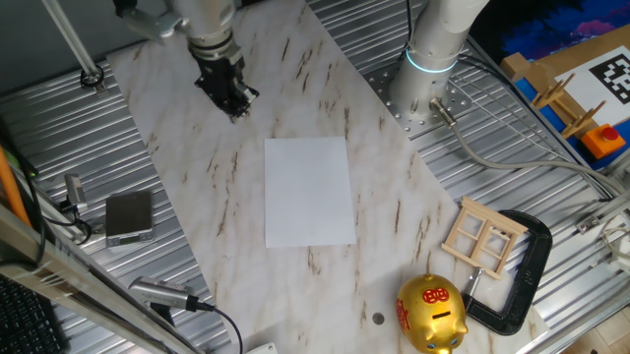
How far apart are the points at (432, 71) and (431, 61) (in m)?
0.033
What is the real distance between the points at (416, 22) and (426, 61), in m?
0.092
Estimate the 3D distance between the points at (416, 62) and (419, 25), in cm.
9.6
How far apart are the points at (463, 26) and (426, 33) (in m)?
0.078
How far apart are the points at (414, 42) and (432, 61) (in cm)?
5.9
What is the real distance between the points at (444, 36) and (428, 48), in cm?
5.0
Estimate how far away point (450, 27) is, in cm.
95.1
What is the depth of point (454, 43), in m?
1.001
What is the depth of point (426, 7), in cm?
97.0
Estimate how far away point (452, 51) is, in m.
1.024
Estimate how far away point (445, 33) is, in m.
0.971
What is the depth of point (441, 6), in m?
0.909
